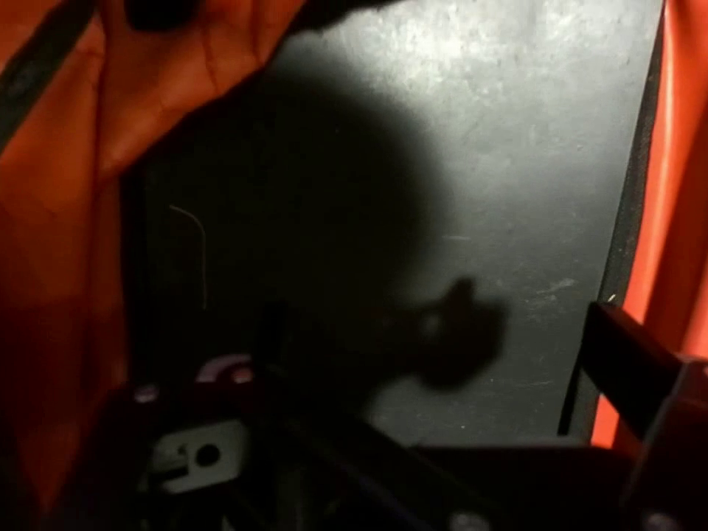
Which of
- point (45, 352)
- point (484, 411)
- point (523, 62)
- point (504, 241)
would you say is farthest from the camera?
point (484, 411)

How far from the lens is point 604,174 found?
0.777 ft

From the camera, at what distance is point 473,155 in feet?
0.757

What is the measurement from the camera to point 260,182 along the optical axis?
226mm

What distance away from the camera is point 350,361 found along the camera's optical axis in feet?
0.830

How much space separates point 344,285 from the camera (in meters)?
0.242

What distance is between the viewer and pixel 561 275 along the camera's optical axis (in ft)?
0.817

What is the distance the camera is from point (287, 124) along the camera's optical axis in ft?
0.725

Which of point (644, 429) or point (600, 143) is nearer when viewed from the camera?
point (644, 429)

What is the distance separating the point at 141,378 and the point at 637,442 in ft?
0.778

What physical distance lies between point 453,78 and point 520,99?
30mm

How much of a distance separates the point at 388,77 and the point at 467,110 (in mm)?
36

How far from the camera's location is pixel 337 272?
240mm

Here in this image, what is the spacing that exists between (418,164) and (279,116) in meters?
0.062

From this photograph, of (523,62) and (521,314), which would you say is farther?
(521,314)

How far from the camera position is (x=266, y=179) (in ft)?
0.742

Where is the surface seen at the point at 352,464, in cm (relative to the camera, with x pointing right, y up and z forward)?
(0.0, -3.0, 8.3)

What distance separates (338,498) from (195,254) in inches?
6.62

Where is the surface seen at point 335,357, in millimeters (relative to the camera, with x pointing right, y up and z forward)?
(-9, -43, 252)

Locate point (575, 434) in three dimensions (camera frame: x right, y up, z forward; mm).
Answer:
(111, -85, 275)

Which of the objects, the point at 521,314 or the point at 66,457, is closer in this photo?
the point at 66,457

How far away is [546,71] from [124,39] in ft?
0.529

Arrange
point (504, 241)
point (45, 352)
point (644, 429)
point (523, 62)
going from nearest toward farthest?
point (644, 429) < point (45, 352) < point (523, 62) < point (504, 241)
